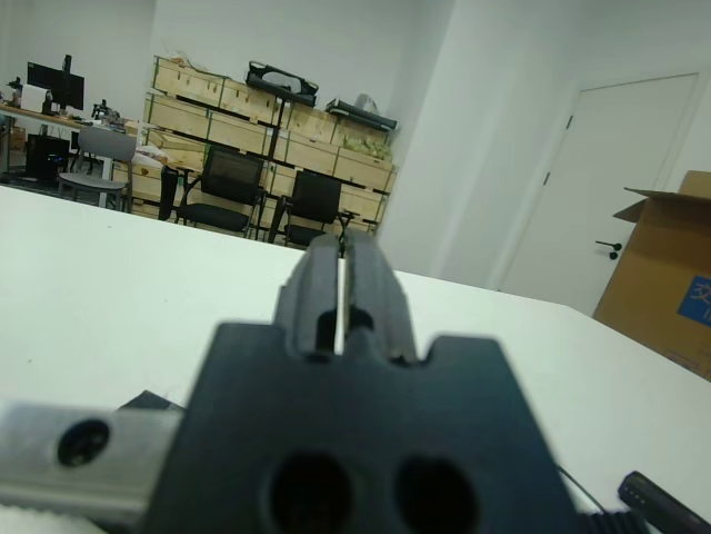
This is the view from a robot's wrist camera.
Out of the point at <57, 32> and the point at <562, 257>, which is closer in?
(A) the point at <57, 32> (B) the point at <562, 257>
Answer: B
Out of the point at <587, 37> and the point at <102, 80>, which is closer in?
(A) the point at <102, 80> (B) the point at <587, 37>
Answer: B
What's the camera depth reading for the point at <503, 165>?
(A) 2.71m (B) 5.50m
Answer: A
Can you tell how far the point at <276, 45> is from the camera?
(A) 2.85m (B) 1.16m (C) 0.74m (D) 1.82m
Answer: A
Give the depth of the point at <553, 29> relative to the camera.
(A) 2.49m (B) 4.53m (C) 15.07m (D) 8.27m
Answer: A
Estimate the real-world distance between the point at <587, 37> and the point at <102, 80>.
(A) 4.25m (B) 7.53m
Answer: A
